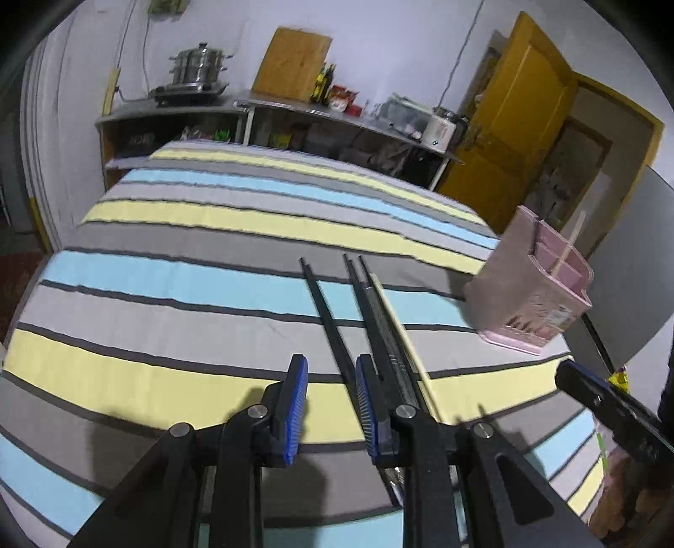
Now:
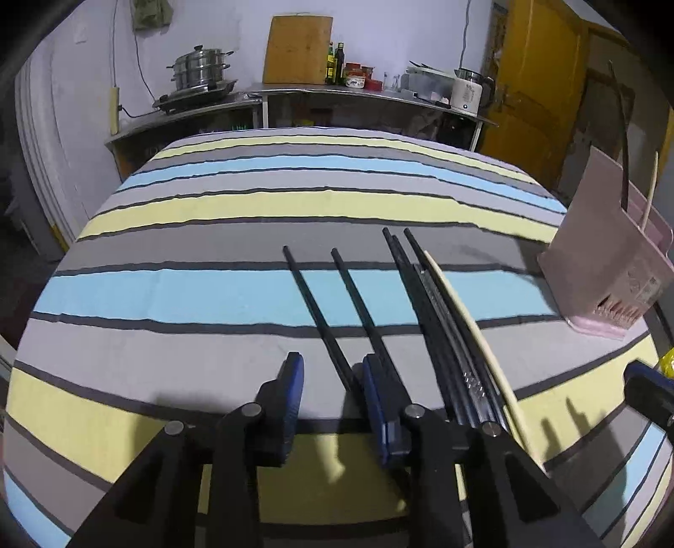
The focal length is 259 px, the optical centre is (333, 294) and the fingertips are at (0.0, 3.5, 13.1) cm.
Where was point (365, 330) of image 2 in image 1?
[321, 320]
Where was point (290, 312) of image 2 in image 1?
[277, 305]
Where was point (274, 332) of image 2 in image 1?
[267, 316]
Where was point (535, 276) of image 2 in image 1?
[457, 299]
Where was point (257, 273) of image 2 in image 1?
[252, 275]
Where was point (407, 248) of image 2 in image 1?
[360, 270]
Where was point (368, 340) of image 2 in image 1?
[323, 327]
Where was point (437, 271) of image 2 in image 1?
[378, 288]
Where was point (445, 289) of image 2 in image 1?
[382, 301]
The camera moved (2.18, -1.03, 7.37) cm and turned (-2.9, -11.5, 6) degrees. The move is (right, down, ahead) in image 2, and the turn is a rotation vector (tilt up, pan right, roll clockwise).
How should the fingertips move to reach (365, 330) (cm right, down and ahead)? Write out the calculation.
Same point in image 1: (321, 320)
Lens distortion: small
Without the rotation = (321, 320) rotated by (2.9, 11.5, -6) degrees = (375, 305)
Parallax in y = 305 - 330 = -25 px
Pixels from centre = 305 - 294 = 11 px
Depth = (focal length * move down - pixels from centre * move ahead) / parallax = (259 * (-1.03) - 11 * 7.37) / (-25) = (-266.77 - 81.07) / (-25) = -347.84 / (-25) = 13.9 cm
Right of the camera = (x - centre x) * depth / focal length = (365 - 333) * 13.9 / 259 = 1.7 cm
Down from the camera = (y - centre y) * depth / focal length = (330 - 294) * 13.9 / 259 = 1.9 cm
Offset = (right, down, depth) - fingertips = (1.7, 1.9, 13.9) - (0.0, 3.5, 13.1) = (1.7, -1.6, 0.8) cm
Would closing now pinch that exact spot? maybe
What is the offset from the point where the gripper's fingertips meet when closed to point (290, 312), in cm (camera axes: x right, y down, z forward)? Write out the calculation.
Same point in image 1: (277, 305)
Lens distortion: small
Without the rotation = (277, 305) rotated by (2.9, 11.5, -6) degrees = (331, 295)
Parallax in x = 331 - 290 = 41 px
Pixels from centre = 331 - 333 = -2 px
Depth = (focal length * move right - pixels from centre * move ahead) / parallax = (259 * 2.18 - (-2) * 7.37) / 41 = (564.62 - (-14.74)) / 41 = 579.36 / 41 = 14.1 cm
Right of the camera = (x - centre x) * depth / focal length = (290 - 333) * 14.1 / 259 = -2.3 cm
Down from the camera = (y - centre y) * depth / focal length = (312 - 294) * 14.1 / 259 = 1.0 cm
Offset = (right, down, depth) - fingertips = (-2.3, 1.0, 14.1) - (0.0, 3.5, 13.1) = (-2.3, -2.5, 1.0) cm
Would closing now pinch that exact spot? no
